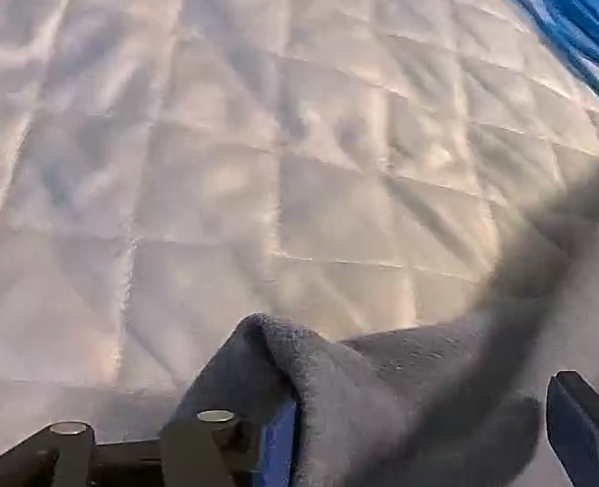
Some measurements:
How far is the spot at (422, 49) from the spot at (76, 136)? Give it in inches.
6.7in.

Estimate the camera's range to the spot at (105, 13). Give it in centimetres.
23.9cm.

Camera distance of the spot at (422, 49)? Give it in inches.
12.0in.

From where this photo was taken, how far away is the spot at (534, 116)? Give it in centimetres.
31.2cm.

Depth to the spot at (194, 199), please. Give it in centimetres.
21.4cm.

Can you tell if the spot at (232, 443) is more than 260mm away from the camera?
No.

